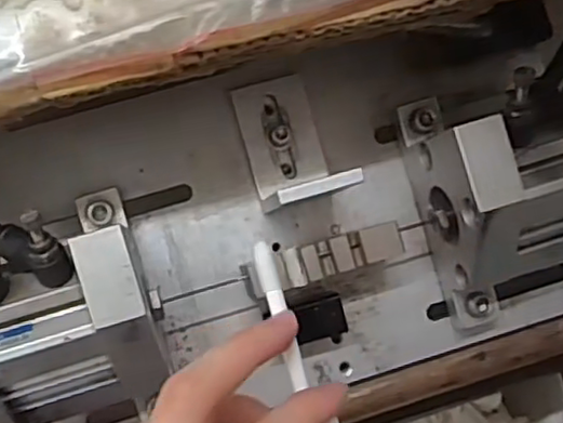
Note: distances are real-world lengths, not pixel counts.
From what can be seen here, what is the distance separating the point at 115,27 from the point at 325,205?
14.5 centimetres

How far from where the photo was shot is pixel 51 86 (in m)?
0.240

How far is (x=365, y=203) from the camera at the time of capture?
0.345 metres

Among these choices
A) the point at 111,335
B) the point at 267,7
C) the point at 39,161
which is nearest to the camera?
the point at 267,7

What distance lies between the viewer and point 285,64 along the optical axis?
33.7 cm

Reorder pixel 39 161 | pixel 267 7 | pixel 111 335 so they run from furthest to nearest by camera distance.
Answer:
pixel 39 161, pixel 111 335, pixel 267 7

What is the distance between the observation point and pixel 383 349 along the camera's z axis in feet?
1.122

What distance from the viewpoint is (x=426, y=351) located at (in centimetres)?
34.7

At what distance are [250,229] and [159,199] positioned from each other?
4.6 centimetres

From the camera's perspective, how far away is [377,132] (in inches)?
13.69

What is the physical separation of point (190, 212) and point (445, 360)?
0.478ft

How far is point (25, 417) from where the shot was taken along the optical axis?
10.94 inches

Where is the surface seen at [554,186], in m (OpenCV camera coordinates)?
(0.110, -0.010, 0.290)

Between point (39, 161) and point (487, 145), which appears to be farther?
point (39, 161)

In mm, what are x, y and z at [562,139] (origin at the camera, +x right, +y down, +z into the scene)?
(116, -30, 298)

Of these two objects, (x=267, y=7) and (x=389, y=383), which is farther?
(x=389, y=383)

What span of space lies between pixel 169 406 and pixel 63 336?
7.7cm

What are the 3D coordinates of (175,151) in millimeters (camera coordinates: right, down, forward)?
(-51, -28, 333)

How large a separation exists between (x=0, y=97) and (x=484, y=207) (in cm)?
18.5

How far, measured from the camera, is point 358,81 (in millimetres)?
347

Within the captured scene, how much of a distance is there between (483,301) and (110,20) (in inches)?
8.20

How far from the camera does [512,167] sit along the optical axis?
0.283 m

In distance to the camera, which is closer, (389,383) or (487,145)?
(487,145)
